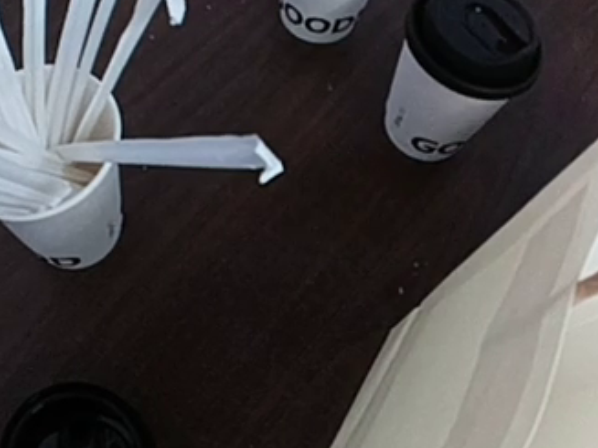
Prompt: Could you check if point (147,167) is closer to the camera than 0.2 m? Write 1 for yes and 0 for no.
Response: 0

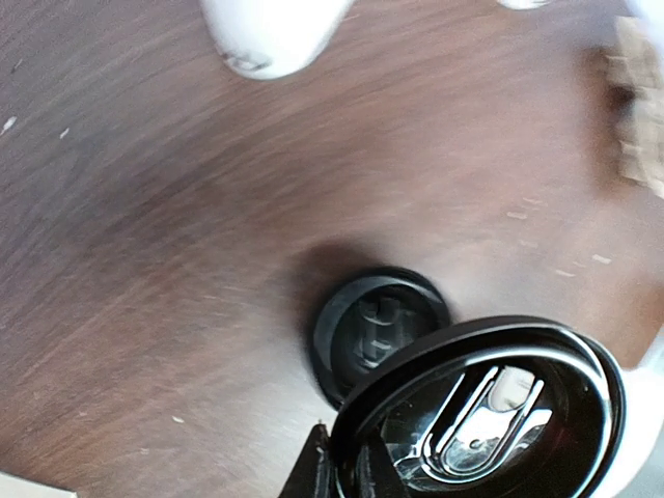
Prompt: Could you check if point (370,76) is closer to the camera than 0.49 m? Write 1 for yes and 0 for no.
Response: 1

